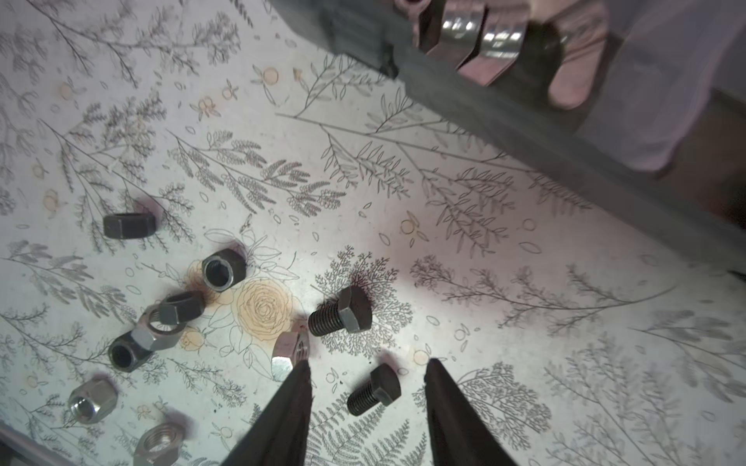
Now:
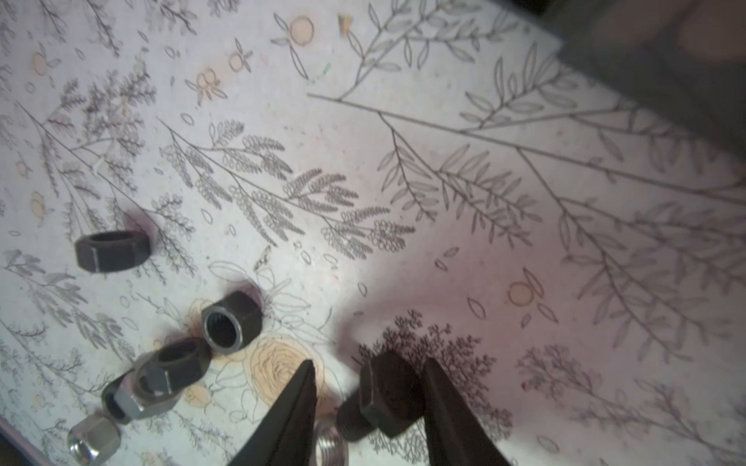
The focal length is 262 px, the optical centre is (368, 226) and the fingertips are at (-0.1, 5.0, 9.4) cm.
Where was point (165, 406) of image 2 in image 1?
[170, 340]
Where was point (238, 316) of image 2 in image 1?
[230, 261]
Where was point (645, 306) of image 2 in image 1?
[469, 225]
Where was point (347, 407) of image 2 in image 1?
[320, 311]
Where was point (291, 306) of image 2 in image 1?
[267, 255]
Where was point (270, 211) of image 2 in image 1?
[251, 189]
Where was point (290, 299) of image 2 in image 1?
[266, 250]
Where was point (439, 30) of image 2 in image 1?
[350, 79]
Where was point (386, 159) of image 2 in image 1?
[325, 151]
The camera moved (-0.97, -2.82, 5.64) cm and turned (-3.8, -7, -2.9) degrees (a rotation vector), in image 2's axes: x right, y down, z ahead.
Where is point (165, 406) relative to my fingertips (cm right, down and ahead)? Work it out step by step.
Match in image 1: (170, 340)
Lens distortion: small
Corrected for the turn = (170, 340) rotated by (3.8, 7, 2.9) degrees = (216, 304)
Shift in y = 304 - 406 = -102 px
Pixels from centre = 304 - 226 = 78 px
Depth = (focal length · move down - pixels from centre · move ahead) / shift = (262 · (-2.82) - 78 · 5.64) / (-102) = (-738.84 - 439.92) / (-102) = -1178.76 / (-102) = 11.6 cm
Right of the camera ≈ -9.0 cm
Down from the camera ≈ 7.5 cm
From the fingertips = (right, down, depth) - fingertips = (-9.0, 7.5, 11.6) - (-0.1, 5.0, 9.4) = (-8.9, 2.5, 2.2) cm
Is that point where the fingertips would close? no
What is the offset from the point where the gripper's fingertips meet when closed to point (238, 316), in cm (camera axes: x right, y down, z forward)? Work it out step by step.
Match in image 1: (230, 261)
Lens distortion: small
Corrected for the turn = (230, 261) rotated by (3.8, 7, 2.9) degrees = (268, 236)
Shift in y = 236 - 316 = -80 px
Pixels from centre = 236 - 226 = 10 px
Depth = (focal length · move down - pixels from centre · move ahead) / shift = (262 · (-2.82) - 10 · 5.64) / (-80) = (-738.84 - 56.4) / (-80) = -795.24 / (-80) = 9.9 cm
Right of the camera ≈ -5.0 cm
Down from the camera ≈ 3.2 cm
From the fingertips = (right, down, depth) - fingertips = (-5.0, 3.2, 9.9) - (-0.1, 5.0, 9.4) = (-4.9, -1.8, 0.5) cm
Is that point where the fingertips would close? maybe
